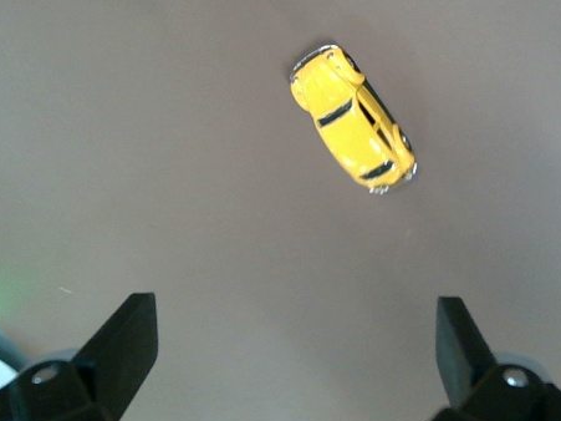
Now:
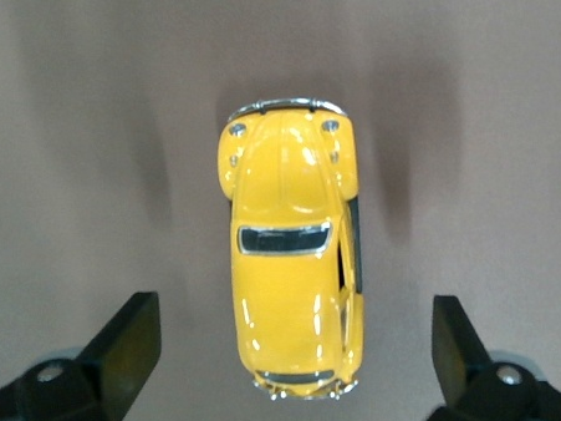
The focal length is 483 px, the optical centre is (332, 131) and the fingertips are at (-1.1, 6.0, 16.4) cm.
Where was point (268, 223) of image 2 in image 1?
[325, 112]
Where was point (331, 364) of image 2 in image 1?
[392, 158]
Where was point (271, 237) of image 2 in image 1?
[329, 116]
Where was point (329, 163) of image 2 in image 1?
[338, 72]
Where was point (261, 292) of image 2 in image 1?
[338, 140]
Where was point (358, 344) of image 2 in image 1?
[402, 145]
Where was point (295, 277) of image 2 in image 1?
[347, 127]
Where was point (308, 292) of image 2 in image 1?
[358, 131]
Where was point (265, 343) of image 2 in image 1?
[354, 160]
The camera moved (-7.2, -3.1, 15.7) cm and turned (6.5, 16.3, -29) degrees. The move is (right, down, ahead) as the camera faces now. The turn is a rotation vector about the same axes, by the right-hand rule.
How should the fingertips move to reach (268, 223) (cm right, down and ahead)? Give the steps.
Same point in image 1: (325, 112)
Lens distortion: small
Corrected for the turn = (325, 112) rotated by (-6.5, -16.3, 29) degrees = (186, 129)
Parallax in y = 129 − 223 = -94 px
Pixels from centre = 129 − 131 = -2 px
Depth = (focal length × move down − pixels from centre × move ahead) / parallax = (483 × (-3.1) − (-2) × 15.7) / (-94) = (-1497.3 − (-31.4)) / (-94) = -1465.9 / (-94) = 15.6 cm
Right of the camera = (x − centre x) × depth / focal length = (268 − 332) × 15.6 / 483 = -2.1 cm
Down from the camera = (y − centre y) × depth / focal length = (223 − 131) × 15.6 / 483 = 3.0 cm
From the fingertips = (right, down, depth) − fingertips = (-2.1, 3.0, 15.6) − (-1.1, 6.0, 16.4) = (-1.0, -3.0, -0.8) cm
Between the fingers? no
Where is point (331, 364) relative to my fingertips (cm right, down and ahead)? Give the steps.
Same point in image 1: (392, 158)
Lens distortion: small
Corrected for the turn = (392, 158) rotated by (-6.5, -16.3, 29) degrees = (224, 204)
Parallax in y = 204 − 364 = -160 px
Pixels from centre = 204 − 131 = 73 px
Depth = (focal length × move down − pixels from centre × move ahead) / parallax = (483 × (-3.1) − 73 × 15.7) / (-160) = (-1497.3 − 1146.1) / (-160) = -2643.4 / (-160) = 16.5 cm
Right of the camera = (x − centre x) × depth / focal length = (331 − 332) × 16.5 / 483 = 0.0 cm
Down from the camera = (y − centre y) × depth / focal length = (364 − 131) × 16.5 / 483 = 8.0 cm
From the fingertips = (right, down, depth) − fingertips = (0.0, 8.0, 16.5) − (-1.1, 6.0, 16.4) = (1.1, 2.0, 0.1) cm
Between the fingers? no
